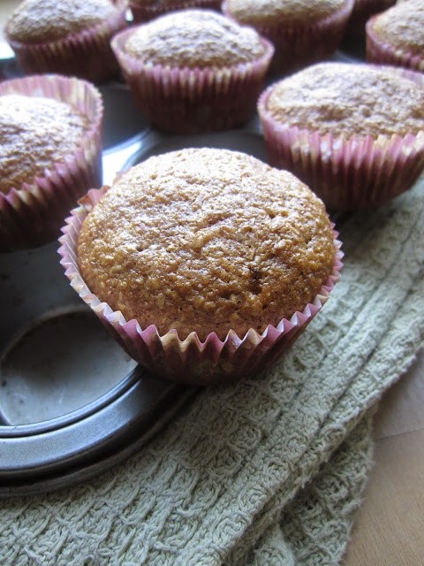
[INFO] grip width for the muffin seen at (202, 262): 0.07 m.
